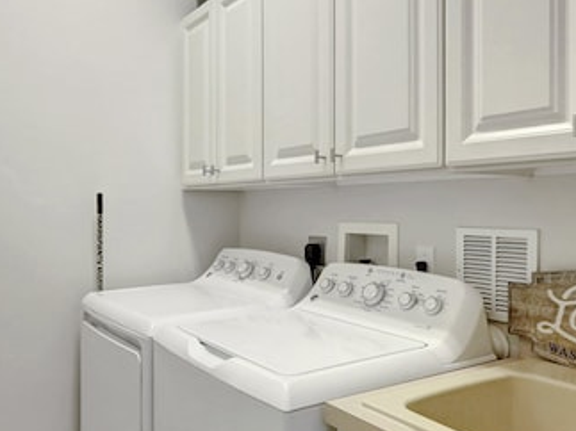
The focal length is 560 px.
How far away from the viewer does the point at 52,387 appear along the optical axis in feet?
7.22

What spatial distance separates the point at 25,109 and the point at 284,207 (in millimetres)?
1093

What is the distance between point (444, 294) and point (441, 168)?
0.35 metres

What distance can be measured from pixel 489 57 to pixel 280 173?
2.60 ft

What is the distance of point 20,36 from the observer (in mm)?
2117

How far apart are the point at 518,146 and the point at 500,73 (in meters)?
0.16

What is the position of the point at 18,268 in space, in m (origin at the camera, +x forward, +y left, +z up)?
(2.13, 1.04, -0.20)

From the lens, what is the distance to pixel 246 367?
1.18m

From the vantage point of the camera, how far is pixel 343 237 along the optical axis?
6.63 feet

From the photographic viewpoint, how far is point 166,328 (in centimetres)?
155

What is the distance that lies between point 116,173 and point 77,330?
2.17ft

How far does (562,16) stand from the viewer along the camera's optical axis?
3.45 feet

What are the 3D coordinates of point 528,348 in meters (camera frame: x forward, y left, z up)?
(1.45, -0.60, -0.33)

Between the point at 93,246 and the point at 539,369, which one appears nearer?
the point at 539,369

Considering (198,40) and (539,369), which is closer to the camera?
(539,369)

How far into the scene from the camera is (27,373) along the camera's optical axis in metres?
2.16

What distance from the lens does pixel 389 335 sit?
146 centimetres

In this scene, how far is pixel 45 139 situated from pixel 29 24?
451 mm

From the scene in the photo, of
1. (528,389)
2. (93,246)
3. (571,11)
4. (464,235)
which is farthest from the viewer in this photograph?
(93,246)

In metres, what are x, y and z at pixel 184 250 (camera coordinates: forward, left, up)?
(2.50, 0.47, -0.16)

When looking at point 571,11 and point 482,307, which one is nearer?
point 571,11

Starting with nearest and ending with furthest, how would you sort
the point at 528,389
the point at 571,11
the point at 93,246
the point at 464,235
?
the point at 571,11, the point at 528,389, the point at 464,235, the point at 93,246

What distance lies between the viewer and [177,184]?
247 cm
